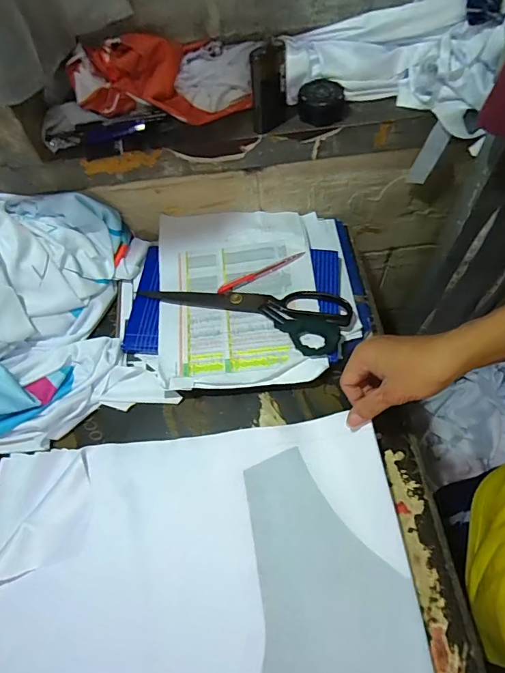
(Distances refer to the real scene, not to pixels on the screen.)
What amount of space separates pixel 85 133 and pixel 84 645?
578 mm

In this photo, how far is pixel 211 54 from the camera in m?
0.507

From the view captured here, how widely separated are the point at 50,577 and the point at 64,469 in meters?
0.112

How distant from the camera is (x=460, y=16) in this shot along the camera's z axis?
0.476 meters

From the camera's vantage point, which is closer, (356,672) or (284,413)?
(356,672)

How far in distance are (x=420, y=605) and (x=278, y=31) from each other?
0.660 m

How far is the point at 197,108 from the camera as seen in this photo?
532mm

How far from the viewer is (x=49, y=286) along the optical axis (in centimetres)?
55.9

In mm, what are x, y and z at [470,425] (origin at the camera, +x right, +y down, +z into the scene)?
(535, 218, 1013)

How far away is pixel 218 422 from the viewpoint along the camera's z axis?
521 millimetres

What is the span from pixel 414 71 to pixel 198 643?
2.274ft

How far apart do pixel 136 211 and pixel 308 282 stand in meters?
0.275

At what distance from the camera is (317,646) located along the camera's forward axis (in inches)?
15.93

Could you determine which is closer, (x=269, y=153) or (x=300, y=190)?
(x=269, y=153)

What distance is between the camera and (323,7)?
0.485 meters

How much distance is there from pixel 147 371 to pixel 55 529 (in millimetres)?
205

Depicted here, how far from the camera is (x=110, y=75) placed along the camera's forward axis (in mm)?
499

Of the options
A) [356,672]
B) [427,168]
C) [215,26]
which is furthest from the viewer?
[427,168]

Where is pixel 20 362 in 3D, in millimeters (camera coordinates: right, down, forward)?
(-296, 33, 527)

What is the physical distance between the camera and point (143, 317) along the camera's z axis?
57.6 centimetres

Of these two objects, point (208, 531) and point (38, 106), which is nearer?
point (208, 531)

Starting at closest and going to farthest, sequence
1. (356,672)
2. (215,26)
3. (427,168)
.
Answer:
(356,672), (215,26), (427,168)

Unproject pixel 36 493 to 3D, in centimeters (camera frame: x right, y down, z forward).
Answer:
(-25.3, 18.4, 48.4)
